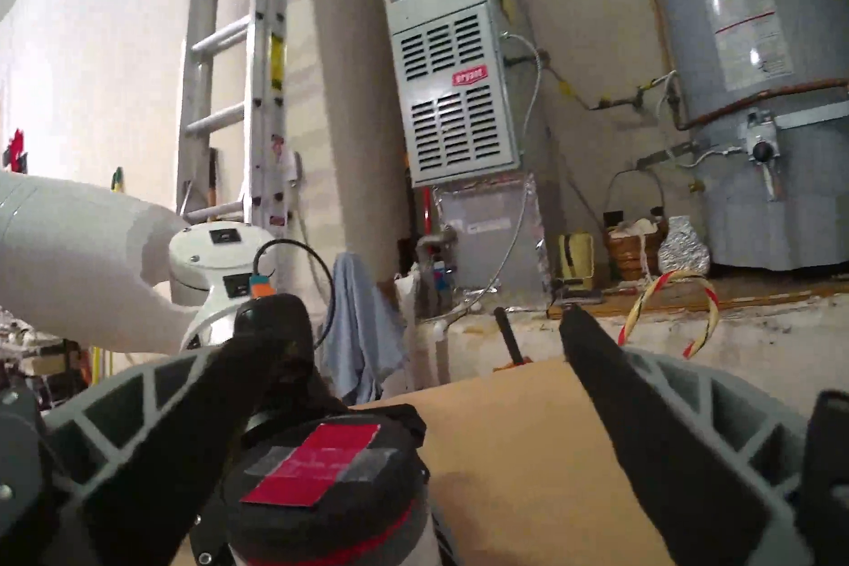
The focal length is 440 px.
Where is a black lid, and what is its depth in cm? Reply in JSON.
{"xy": [354, 513], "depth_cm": 11.4}
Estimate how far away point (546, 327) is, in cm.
122.5
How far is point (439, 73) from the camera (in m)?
1.385
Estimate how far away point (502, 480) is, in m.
0.253
